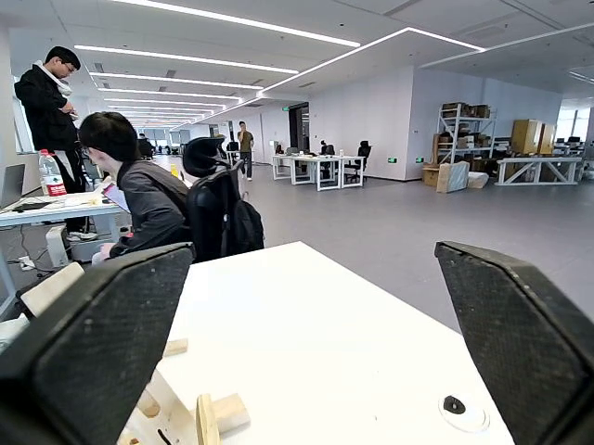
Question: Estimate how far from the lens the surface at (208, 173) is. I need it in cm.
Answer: 116.6 cm.

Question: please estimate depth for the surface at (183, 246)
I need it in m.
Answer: 0.096 m.

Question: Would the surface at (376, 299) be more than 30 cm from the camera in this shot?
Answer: Yes.

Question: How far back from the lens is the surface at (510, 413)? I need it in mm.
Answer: 66 mm.

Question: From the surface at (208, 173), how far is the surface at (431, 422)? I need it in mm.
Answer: 1106 mm.

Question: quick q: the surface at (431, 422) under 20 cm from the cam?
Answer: No.

